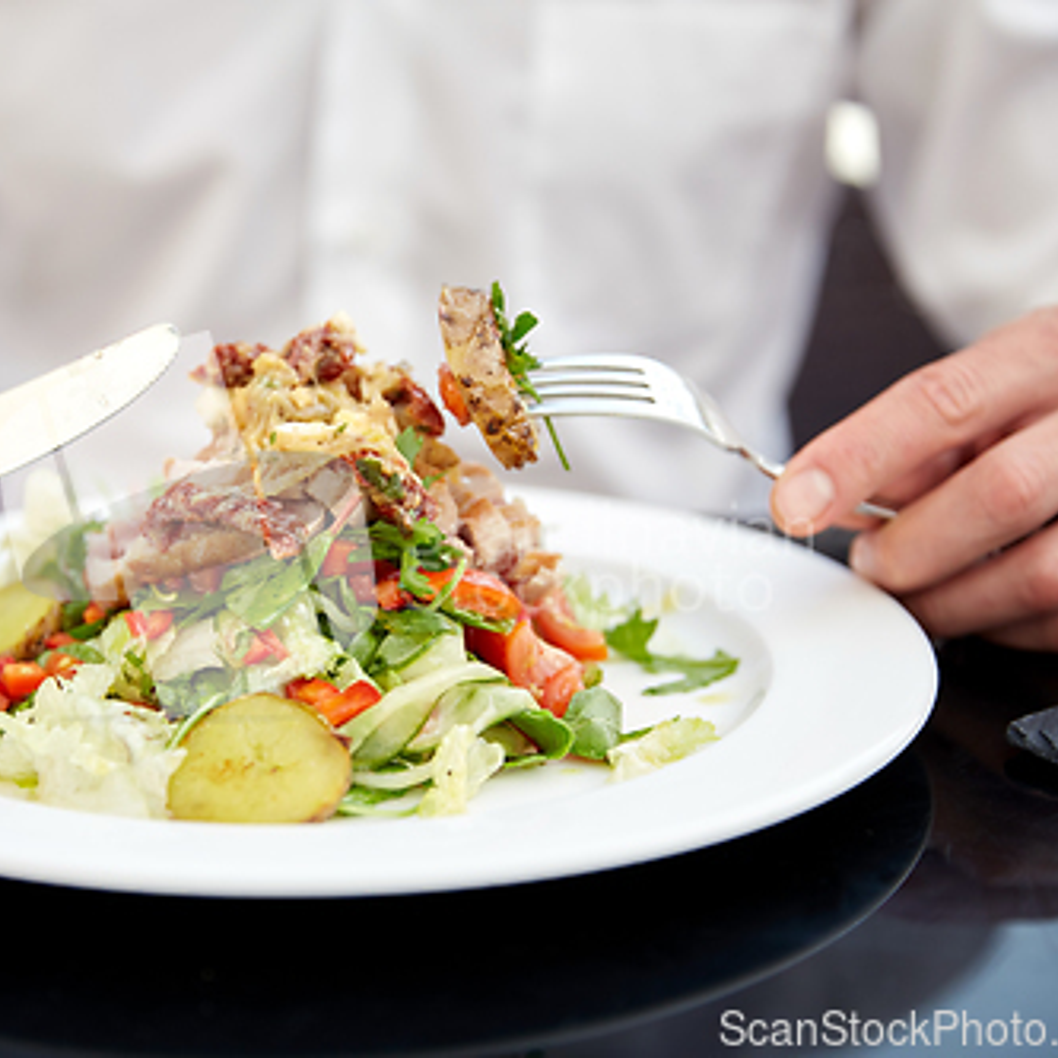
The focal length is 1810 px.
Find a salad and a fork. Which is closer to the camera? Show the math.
Salad: pixel (293, 624), depth ≈ 42.2 cm
Fork: pixel (643, 401), depth ≈ 47.4 cm
Depths: 42.2 < 47.4
Closer: salad
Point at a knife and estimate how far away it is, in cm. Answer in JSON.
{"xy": [33, 420], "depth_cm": 43.9}
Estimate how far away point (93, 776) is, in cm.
38.3
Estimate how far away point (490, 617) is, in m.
0.445
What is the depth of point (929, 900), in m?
0.363
